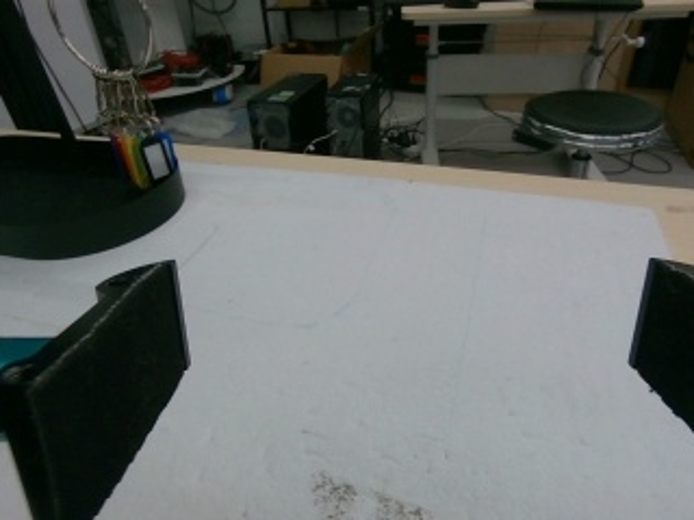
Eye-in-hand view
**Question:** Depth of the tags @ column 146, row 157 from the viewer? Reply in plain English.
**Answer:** Around 39.8 centimetres.

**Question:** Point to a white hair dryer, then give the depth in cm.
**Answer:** I can't spot any white hair dryer.

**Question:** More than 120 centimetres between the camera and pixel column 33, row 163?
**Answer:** nope

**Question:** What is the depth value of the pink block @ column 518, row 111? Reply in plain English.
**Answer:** The camera can't see the pink block from here.

